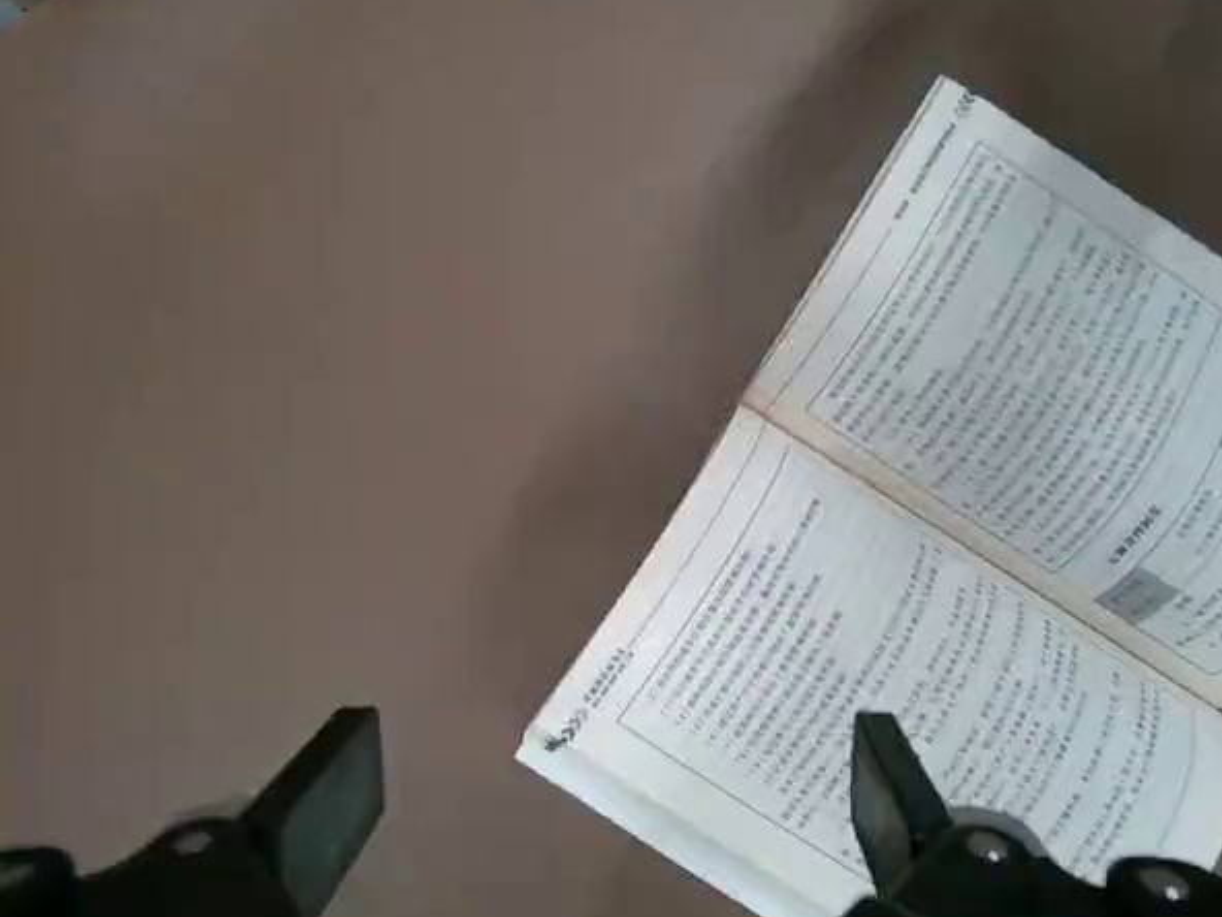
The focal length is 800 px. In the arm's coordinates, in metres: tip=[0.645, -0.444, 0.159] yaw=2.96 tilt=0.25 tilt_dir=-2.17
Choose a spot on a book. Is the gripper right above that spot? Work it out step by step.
Book: at (991, 556)
Going straight down, the gripper lands at: (609, 644)
Gap right in the picture ~ 0.151 m
Gap up in the picture ~ 0.030 m
Picture right, in the arm's axes = (cos(yaw), sin(yaw)) = (cos(2.96), sin(2.96)) = (-0.984, 0.181)
Picture up, in the arm's axes = (-sin(yaw), cos(yaw)) = (-0.181, -0.984)
Move = gap right * picture right + gap up * picture up = 0.151 * (-0.984, 0.181) + 0.030 * (-0.181, -0.984) = (-0.154, -0.002) m
New position = tip + move = (0.645, -0.444) + (-0.154, -0.002) = (0.491, -0.446) m
Length of the move = sqrt((-0.154)**2 + (-0.002)**2) = 0.154 m
Lined up (within 0.02 m)? 0.154 >= 0.02, so no
